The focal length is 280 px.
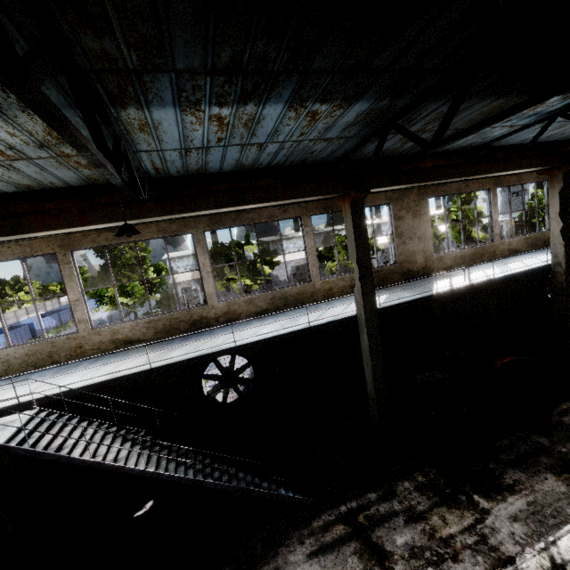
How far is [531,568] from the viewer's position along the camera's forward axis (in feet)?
17.5

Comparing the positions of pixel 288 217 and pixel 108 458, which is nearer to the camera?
pixel 108 458

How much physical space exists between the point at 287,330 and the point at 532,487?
7048mm

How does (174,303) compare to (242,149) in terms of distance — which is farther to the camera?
(174,303)

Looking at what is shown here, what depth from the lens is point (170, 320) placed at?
9.95 metres

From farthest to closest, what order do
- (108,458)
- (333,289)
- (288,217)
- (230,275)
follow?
1. (230,275)
2. (333,289)
3. (288,217)
4. (108,458)

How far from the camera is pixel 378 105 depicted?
699cm

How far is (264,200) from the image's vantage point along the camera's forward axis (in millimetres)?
7465

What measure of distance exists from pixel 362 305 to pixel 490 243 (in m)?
9.75

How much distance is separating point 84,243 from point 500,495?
13.2 m

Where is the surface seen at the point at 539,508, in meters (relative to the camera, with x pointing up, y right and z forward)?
(-4.97, 5.64, 6.32)

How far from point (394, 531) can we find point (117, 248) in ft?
86.3

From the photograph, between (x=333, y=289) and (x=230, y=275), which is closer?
(x=333, y=289)

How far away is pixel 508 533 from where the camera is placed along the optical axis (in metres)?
5.96

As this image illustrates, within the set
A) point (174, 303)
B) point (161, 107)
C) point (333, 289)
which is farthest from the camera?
point (174, 303)

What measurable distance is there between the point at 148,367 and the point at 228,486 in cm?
356

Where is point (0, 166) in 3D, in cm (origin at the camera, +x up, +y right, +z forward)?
(276, -665, 666)

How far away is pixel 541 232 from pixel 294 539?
17981 millimetres

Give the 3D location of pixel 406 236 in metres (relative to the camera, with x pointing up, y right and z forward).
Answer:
(2.13, 5.33, 12.48)

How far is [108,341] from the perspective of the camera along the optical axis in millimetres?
9438

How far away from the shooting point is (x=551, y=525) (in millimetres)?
5953

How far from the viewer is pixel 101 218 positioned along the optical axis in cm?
643

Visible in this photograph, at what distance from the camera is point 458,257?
44.1ft
